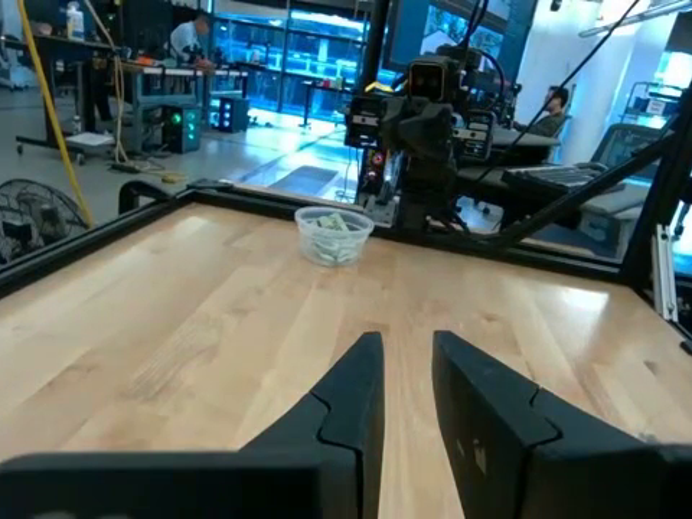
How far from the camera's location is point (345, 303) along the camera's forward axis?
52.7 cm

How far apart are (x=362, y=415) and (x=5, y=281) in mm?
487

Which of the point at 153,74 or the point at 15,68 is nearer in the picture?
the point at 153,74

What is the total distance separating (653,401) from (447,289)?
0.852 feet

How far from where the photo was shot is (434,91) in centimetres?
57.8

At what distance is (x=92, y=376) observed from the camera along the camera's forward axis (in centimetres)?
35.2

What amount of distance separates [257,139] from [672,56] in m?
4.05

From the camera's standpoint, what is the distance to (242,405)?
346mm

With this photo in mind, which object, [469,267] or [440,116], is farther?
[469,267]

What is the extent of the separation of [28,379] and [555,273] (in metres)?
0.69

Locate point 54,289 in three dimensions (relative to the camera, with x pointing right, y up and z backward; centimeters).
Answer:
(-28.6, -2.9, -46.2)

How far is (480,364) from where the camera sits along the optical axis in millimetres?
85

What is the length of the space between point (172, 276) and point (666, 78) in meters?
4.75

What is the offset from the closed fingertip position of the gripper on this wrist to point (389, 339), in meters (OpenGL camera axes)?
(0.031, -0.060, -0.359)

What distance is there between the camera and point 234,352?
0.41 m

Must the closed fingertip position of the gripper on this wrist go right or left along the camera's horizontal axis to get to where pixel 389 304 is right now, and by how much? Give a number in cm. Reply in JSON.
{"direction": "right", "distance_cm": 3.8}

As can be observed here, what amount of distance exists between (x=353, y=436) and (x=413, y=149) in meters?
0.53

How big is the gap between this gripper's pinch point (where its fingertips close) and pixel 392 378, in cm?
31.0

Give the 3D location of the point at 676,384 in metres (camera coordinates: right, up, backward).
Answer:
(0.341, -0.128, -0.464)

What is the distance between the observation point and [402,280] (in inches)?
24.19

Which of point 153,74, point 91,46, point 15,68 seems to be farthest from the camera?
point 15,68

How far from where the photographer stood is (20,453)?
11.03 inches

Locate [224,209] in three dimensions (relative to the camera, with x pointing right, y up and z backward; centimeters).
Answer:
(-20.1, 8.2, -77.8)

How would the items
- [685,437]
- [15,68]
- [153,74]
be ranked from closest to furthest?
[685,437] → [153,74] → [15,68]

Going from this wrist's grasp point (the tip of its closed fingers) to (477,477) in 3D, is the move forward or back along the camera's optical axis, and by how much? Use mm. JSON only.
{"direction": "back", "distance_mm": 33}

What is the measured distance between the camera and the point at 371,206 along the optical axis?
764mm

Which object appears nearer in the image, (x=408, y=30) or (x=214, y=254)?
(x=214, y=254)
